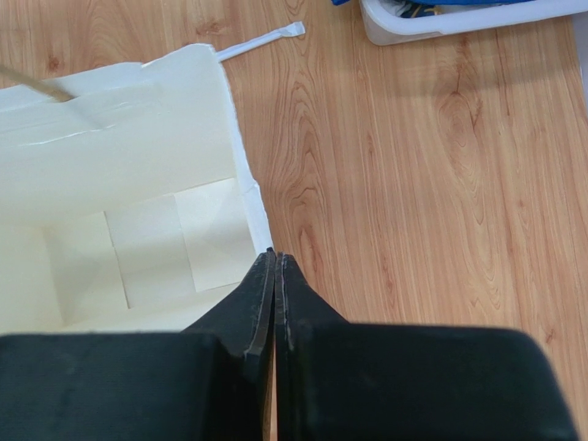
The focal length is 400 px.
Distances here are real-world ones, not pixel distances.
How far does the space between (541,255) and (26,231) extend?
533 millimetres

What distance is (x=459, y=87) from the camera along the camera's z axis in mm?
453

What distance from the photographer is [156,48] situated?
1.364ft

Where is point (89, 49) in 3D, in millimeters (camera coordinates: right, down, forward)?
(-219, -183, 408)

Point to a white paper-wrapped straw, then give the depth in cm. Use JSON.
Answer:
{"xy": [260, 41], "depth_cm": 42.7}

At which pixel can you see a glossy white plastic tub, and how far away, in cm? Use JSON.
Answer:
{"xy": [457, 20], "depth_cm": 34.3}

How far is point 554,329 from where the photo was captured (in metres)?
0.45

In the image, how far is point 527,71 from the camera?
0.46 meters

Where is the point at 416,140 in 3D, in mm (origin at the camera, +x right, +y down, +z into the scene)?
(135, -89, 444)

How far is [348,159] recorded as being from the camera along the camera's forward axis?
1.422ft

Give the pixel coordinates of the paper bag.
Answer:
(71, 166)

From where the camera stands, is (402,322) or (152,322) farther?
(402,322)

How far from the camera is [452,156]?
447 millimetres

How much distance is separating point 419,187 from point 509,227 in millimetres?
111

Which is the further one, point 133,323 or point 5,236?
point 133,323

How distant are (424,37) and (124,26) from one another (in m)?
0.33

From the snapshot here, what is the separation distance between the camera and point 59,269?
14.96 inches

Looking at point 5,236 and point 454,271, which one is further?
point 454,271

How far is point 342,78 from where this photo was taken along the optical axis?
438 millimetres

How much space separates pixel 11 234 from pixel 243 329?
1.120ft
